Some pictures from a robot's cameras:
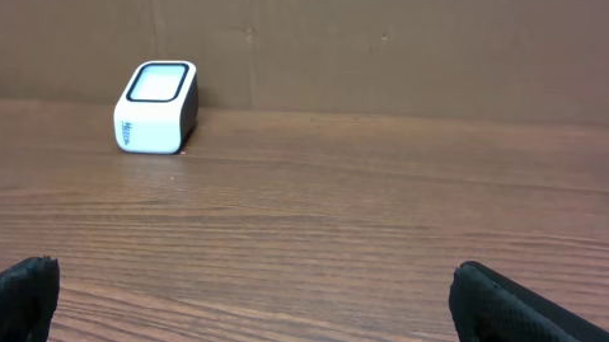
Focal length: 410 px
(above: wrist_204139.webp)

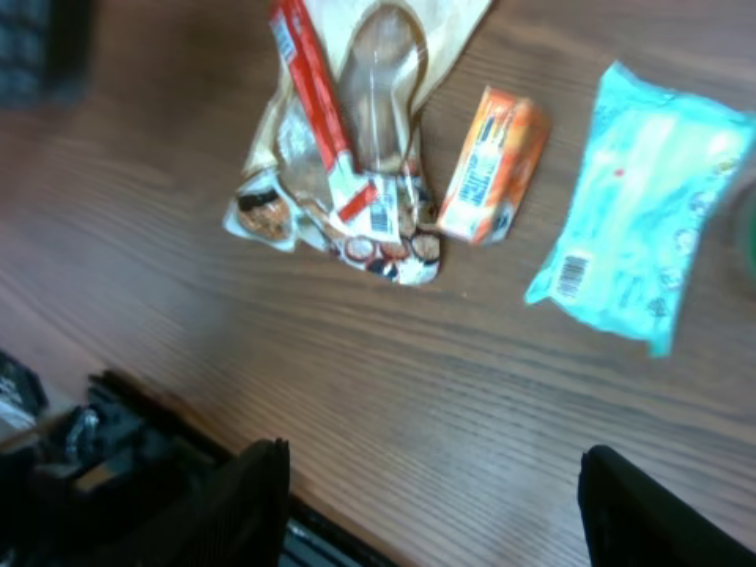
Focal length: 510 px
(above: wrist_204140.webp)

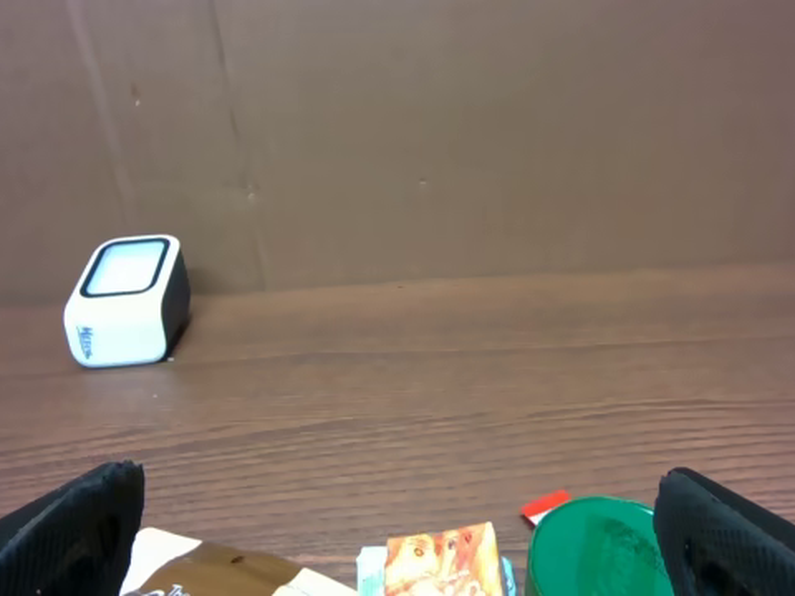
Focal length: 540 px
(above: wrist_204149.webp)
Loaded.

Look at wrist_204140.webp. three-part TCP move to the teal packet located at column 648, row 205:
Right by 4.0 inches; up by 0.1 inches; forward by 6.7 inches
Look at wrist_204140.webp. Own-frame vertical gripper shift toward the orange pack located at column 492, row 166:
Up
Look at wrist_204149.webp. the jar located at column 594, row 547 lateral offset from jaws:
Right by 2.8 inches
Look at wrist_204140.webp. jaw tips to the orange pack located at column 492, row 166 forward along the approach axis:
7.0 inches
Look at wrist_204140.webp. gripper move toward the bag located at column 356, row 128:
Left by 2.0 inches; up by 1.1 inches; forward by 9.8 inches
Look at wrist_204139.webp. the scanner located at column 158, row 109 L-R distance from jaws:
Left by 4.9 inches
